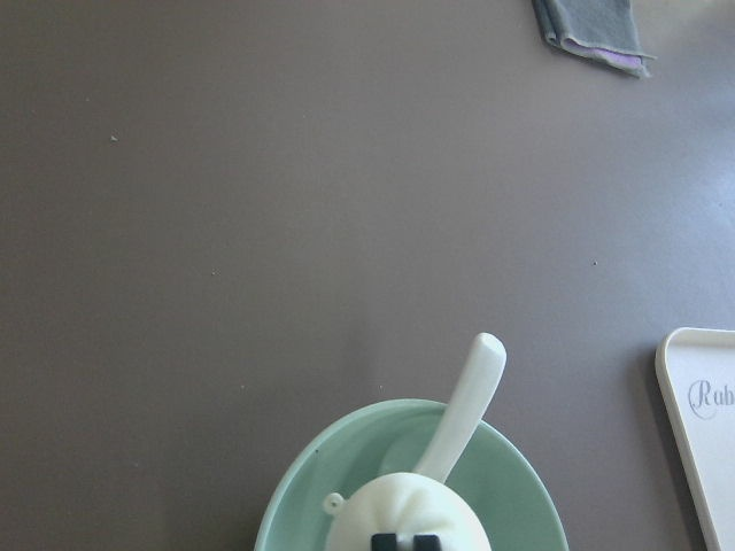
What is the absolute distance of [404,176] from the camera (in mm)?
363

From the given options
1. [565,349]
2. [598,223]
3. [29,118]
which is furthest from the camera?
[598,223]

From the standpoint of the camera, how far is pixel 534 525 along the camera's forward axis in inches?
9.36

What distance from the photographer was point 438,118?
1.310 ft

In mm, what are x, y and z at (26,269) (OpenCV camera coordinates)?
(-161, -4, 252)

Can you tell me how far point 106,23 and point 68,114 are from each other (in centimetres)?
7.5

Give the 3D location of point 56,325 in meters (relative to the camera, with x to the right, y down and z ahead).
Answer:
(-0.144, 0.022, 0.247)

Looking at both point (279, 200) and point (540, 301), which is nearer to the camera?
point (279, 200)

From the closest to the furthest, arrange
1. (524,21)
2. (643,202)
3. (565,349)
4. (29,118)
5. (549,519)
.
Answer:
(549,519) → (29,118) → (565,349) → (643,202) → (524,21)

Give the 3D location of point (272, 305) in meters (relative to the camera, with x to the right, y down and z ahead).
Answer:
(-0.052, 0.015, 0.289)

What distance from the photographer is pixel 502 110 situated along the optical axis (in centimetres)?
43.0

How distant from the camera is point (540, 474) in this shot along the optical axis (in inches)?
12.00

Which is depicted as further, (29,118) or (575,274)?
(575,274)

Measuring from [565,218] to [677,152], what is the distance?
0.609 feet

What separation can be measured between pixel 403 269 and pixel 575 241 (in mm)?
150

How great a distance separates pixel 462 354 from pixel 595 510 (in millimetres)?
117

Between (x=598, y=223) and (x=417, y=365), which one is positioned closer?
(x=417, y=365)

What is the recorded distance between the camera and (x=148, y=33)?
335 mm

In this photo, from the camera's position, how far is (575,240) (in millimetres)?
397

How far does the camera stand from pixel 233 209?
30.5cm

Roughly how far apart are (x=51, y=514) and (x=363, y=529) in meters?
0.139

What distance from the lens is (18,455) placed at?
0.724ft

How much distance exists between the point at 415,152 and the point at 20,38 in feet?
0.811
